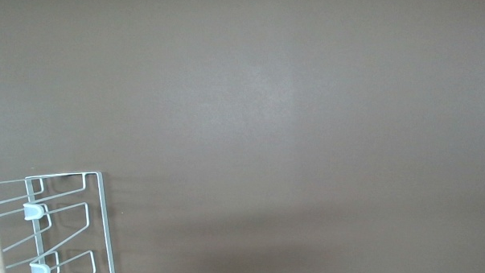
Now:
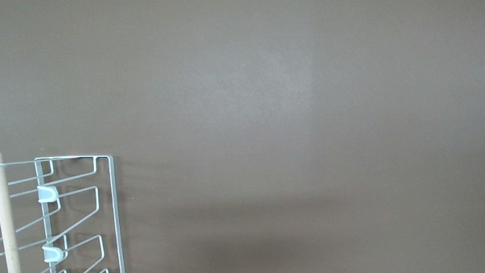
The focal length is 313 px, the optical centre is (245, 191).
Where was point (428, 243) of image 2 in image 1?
[417, 246]
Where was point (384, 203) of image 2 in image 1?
[371, 207]
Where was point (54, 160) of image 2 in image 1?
[44, 178]
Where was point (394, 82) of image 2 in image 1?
[374, 88]
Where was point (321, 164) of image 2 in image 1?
[306, 172]
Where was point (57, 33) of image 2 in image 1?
[44, 55]
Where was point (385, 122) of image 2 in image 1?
[367, 128]
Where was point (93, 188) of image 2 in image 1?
[83, 204]
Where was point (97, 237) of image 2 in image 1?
[88, 252]
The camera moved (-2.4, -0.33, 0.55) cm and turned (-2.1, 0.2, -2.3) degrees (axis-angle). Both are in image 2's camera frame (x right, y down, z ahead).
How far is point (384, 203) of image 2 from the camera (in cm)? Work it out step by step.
Same point in image 1: (371, 207)
Lens distortion: small
Corrected for the turn = (371, 207) rotated by (2.1, -0.2, 2.3) degrees = (369, 201)
Parallax in x = 369 - 384 = -15 px
Pixels from centre = 369 - 245 = 124 px
Depth = (focal length * move right - pixels from centre * move ahead) / parallax = (313 * (-2.4) - 124 * 0.55) / (-15) = (-751.2 - 68.2) / (-15) = -819.4 / (-15) = 54.6 cm
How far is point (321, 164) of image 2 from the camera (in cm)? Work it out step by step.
Same point in image 1: (306, 172)
Lens distortion: small
Corrected for the turn = (306, 172) rotated by (2.1, -0.2, 2.3) degrees = (306, 163)
Parallax in x = 306 - 321 = -15 px
Pixels from centre = 306 - 245 = 61 px
Depth = (focal length * move right - pixels from centre * move ahead) / parallax = (313 * (-2.4) - 61 * 0.55) / (-15) = (-751.2 - 33.55) / (-15) = -784.75 / (-15) = 52.3 cm
